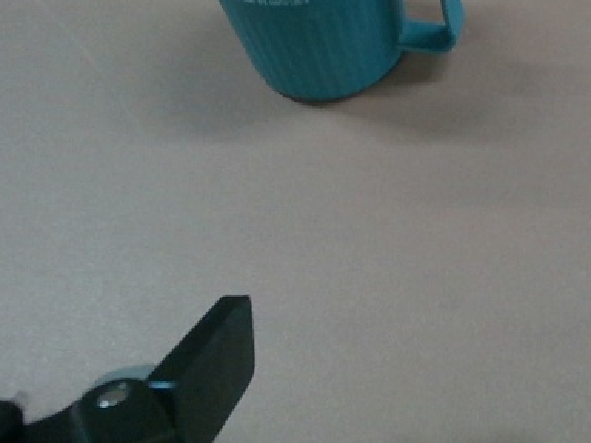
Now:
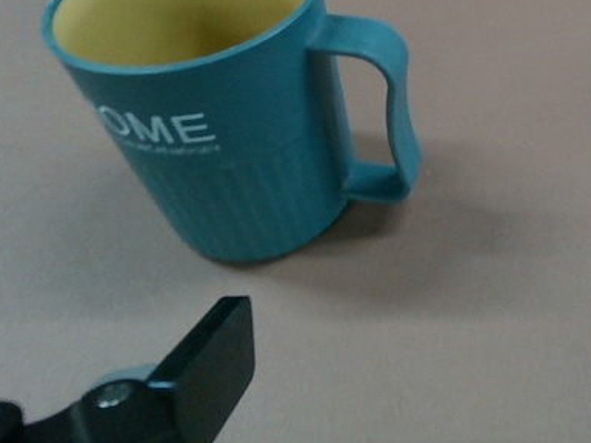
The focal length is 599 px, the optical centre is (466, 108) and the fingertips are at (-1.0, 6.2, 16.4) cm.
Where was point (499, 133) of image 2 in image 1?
out of view
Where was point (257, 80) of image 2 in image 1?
out of view
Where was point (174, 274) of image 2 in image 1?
[264, 108]
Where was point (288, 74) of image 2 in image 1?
out of view
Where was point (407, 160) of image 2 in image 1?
[453, 17]
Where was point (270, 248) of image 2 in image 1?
[341, 89]
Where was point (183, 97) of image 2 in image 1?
out of view
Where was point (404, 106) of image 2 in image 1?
out of view
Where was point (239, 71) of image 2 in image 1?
out of view
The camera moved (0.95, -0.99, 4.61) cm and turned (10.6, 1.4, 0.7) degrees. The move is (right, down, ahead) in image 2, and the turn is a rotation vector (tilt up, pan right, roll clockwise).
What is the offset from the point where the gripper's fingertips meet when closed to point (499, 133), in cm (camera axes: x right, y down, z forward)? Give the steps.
Same point in image 1: out of view, so can't triangulate
Depth ≈ 26.8 cm
Right of the camera = (x - centre x) · depth / focal length = (499 - 466) · 26.8 / 599 = 1.5 cm
Down from the camera = (y - centre y) · depth / focal length = (133 - 108) · 26.8 / 599 = 1.1 cm
From the fingertips = (right, down, depth) - fingertips = (1.5, 1.1, 26.8) - (-1.0, 6.2, 16.4) = (2.5, -5.1, 10.4) cm
Would closing now pinch that exact spot? no
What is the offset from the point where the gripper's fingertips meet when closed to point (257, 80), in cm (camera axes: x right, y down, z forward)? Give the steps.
Same point in image 1: out of view, so can't triangulate
Depth ≈ 17.1 cm
Right of the camera = (x - centre x) · depth / focal length = (257 - 466) · 17.1 / 599 = -6.0 cm
Down from the camera = (y - centre y) · depth / focal length = (80 - 108) · 17.1 / 599 = -0.8 cm
From the fingertips = (right, down, depth) - fingertips = (-6.0, -0.8, 17.1) - (-1.0, 6.2, 16.4) = (-5.0, -7.0, 0.7) cm
Would closing now pinch that exact spot? no
